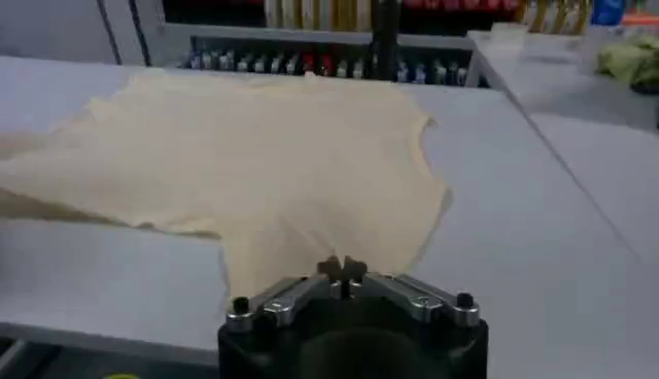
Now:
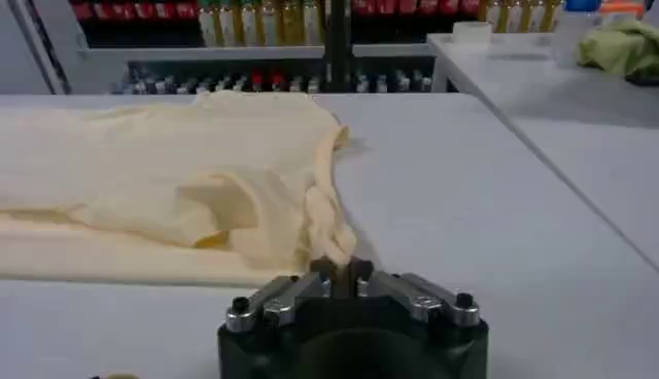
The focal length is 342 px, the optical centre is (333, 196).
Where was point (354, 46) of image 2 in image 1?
[399, 36]
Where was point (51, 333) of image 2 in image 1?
[268, 209]
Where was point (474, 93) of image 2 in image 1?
[503, 91]
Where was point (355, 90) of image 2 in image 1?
[396, 76]
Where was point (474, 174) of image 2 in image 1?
[497, 150]
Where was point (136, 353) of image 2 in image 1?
[316, 221]
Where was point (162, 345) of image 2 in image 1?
[327, 219]
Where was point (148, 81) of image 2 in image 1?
[213, 55]
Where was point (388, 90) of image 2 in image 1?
[426, 78]
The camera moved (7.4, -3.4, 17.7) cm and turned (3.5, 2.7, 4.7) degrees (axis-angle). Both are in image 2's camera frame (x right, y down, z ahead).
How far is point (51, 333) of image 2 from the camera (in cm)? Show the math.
Match in image 1: (268, 209)
Lens distortion: small
Corrected for the turn = (268, 209) rotated by (-3.5, -2.7, -4.7) degrees = (253, 236)
Shift in x = 253 − 51 = 202 px
Pixels from centre = 253 − 333 = -80 px
Depth = (focal length × move right − pixels from centre × move ahead) / shift = (342 × 7.4 − (-80) × 17.7) / 202 = (2530.8 − (-1416)) / 202 = 3946.8 / 202 = 19.5 cm
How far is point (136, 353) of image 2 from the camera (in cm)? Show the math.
Match in image 1: (316, 221)
Lens distortion: small
Corrected for the turn = (316, 221) rotated by (-3.5, -2.7, -4.7) degrees = (303, 244)
Shift in x = 303 − 136 = 167 px
Pixels from centre = 303 − 333 = -30 px
Depth = (focal length × move right − pixels from centre × move ahead) / shift = (342 × 7.4 − (-30) × 17.7) / 167 = (2530.8 − (-531)) / 167 = 3061.8 / 167 = 18.3 cm
